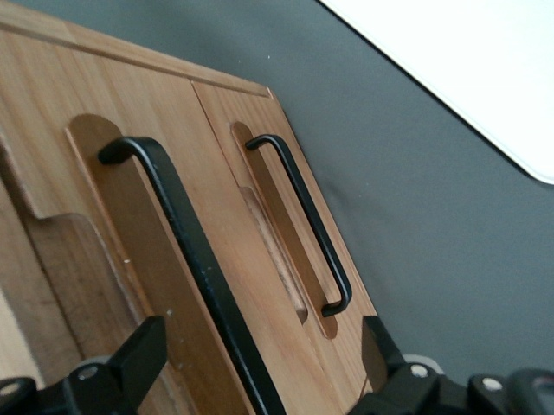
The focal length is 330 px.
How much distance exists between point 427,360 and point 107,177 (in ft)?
1.385

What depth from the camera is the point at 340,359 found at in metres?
0.295

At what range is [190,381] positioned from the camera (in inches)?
6.00

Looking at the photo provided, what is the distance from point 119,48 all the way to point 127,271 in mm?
144

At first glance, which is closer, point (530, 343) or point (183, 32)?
point (530, 343)

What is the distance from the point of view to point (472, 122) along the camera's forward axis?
334mm

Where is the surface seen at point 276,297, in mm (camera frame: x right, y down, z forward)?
(-3, 66, 246)

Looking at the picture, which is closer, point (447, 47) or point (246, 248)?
point (246, 248)

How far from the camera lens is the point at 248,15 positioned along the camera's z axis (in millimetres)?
409

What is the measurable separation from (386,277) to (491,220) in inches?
5.24

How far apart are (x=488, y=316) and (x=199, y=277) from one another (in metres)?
0.362

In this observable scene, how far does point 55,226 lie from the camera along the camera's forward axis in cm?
13.4

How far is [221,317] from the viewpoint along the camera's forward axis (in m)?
0.145

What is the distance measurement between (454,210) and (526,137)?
0.315 feet

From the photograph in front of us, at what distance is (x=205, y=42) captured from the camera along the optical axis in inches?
17.42

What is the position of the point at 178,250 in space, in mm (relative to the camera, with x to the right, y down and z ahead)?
(-54, 22, 176)

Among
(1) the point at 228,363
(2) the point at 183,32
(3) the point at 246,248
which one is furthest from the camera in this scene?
(2) the point at 183,32

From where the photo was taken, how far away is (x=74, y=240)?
5.45 inches

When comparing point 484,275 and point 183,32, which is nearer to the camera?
point 484,275

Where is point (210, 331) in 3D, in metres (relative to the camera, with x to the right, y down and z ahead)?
(-0.036, 0.064, 0.172)

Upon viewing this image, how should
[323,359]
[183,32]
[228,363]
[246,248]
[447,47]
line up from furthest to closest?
[183,32], [447,47], [323,359], [246,248], [228,363]

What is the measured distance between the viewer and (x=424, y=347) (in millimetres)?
408

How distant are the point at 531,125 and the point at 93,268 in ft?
1.236
